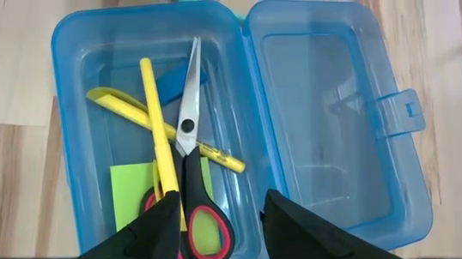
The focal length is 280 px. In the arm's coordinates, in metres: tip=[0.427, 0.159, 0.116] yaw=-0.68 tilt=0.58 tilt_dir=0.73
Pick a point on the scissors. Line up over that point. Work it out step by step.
Scissors: at (191, 172)
Where the gripper would land: (196, 209)
Gap right in the image ≈ -0.004 m
Gap up in the image ≈ 0.027 m
Image right, in the arm's axes = (cos(yaw), sin(yaw)) = (cos(-0.68), sin(-0.68)) = (0.778, -0.629)
Image up, in the arm's axes = (-sin(yaw), cos(yaw)) = (0.629, 0.778)
Move = gap right × image right + gap up × image up = -0.004 × (0.778, -0.629) + 0.027 × (0.629, 0.778) = (0.014, 0.024) m
New position = tip + move = (0.427, 0.159) + (0.014, 0.024) = (0.441, 0.183) m
Length of the move = √(0.014² + 0.024²) = 0.028 m
Lined up before moving (within 0.02 m)? 0.028 ≥ 0.02, so no
